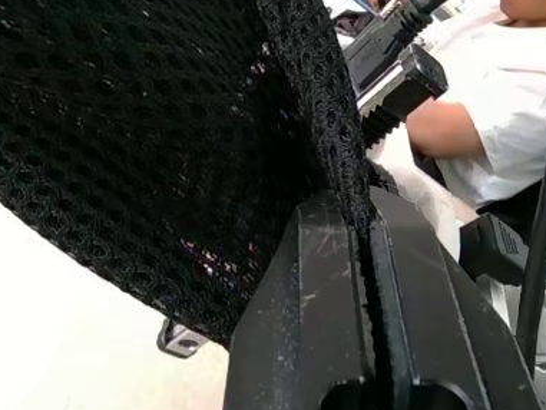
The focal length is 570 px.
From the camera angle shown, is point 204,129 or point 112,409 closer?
point 204,129

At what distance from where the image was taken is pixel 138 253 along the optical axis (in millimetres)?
98

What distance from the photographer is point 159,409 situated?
27.4cm

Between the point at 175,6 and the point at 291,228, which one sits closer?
the point at 291,228

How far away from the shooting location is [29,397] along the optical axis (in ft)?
0.812

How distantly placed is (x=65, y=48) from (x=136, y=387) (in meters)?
0.222

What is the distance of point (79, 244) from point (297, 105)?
47 mm

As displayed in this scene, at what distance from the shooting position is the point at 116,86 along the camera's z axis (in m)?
0.093

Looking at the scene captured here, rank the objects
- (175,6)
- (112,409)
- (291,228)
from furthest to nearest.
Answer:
1. (112,409)
2. (175,6)
3. (291,228)

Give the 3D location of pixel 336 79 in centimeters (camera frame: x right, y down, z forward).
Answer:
(1.2, -2.4, 10.5)

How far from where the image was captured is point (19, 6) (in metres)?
0.082

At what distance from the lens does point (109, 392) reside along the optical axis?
267 mm

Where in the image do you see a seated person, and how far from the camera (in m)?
[522, 75], 0.869 m

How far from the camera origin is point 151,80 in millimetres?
95

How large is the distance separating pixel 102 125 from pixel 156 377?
0.216m

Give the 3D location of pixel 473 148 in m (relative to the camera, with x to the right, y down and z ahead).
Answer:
(0.322, -0.091, 0.890)

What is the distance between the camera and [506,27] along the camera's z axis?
90.9 cm

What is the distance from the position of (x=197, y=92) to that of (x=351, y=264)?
47 millimetres
